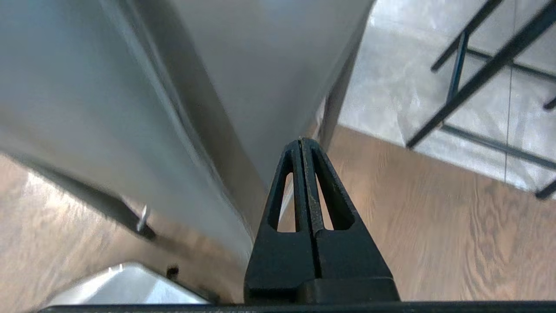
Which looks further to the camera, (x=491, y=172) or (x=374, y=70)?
(x=374, y=70)

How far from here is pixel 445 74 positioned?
1065 millimetres

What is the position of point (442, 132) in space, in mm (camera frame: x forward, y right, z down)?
(945, 556, -78)

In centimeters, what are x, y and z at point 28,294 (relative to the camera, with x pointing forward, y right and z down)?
(77.3, -70.0, 38.7)

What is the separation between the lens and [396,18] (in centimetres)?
121.2

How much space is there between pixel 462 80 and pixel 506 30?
1.277 feet

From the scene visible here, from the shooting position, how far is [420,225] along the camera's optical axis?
80.4 cm

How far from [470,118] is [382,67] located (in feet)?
1.183

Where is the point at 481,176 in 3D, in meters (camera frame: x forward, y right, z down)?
(0.872, 0.639, 0.065)

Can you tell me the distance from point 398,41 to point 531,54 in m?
0.531

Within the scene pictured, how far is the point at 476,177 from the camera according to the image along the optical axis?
0.871 meters

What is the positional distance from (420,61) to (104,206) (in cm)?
116.2

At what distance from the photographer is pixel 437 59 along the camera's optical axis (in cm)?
110.4

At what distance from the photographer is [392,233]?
0.796 metres

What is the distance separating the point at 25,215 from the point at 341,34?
1064mm

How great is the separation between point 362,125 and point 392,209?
0.299 m

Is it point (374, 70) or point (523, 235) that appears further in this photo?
point (374, 70)

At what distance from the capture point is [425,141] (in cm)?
93.1

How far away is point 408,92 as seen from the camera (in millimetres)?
1025

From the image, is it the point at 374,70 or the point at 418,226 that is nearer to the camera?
the point at 418,226

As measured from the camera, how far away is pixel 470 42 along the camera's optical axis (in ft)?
3.764
